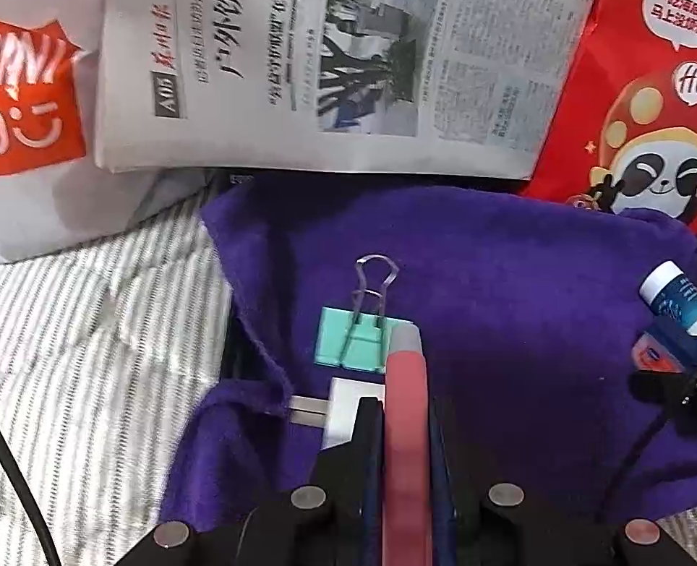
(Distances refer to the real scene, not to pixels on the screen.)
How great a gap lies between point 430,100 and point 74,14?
0.624 feet

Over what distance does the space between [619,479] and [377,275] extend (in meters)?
0.171

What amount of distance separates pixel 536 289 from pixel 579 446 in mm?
108

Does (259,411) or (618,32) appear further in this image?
(618,32)

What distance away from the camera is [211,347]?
21.1cm

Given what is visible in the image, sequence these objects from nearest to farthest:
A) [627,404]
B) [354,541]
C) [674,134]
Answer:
[354,541], [627,404], [674,134]

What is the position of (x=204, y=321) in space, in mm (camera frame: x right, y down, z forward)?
(-75, 19, 222)

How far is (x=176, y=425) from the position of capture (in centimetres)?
17.9

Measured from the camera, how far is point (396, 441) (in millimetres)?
105

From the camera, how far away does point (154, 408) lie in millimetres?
183

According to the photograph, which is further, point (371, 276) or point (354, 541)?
point (371, 276)

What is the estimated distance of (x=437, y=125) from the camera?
241 millimetres

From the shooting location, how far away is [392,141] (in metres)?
0.235

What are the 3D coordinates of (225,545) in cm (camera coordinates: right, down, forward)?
(-2.5, 4.9, 7.1)

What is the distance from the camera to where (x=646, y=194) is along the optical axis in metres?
0.281

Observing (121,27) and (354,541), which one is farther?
(121,27)

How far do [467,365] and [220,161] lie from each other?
0.496ft

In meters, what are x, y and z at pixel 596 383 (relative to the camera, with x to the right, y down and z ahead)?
(0.137, 0.056, 0.213)

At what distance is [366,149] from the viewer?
0.232m

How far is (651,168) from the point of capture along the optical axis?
0.870 ft

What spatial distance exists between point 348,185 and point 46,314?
193mm

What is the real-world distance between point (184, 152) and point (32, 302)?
0.147 meters

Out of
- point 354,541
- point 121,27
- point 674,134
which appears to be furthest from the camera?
point 674,134
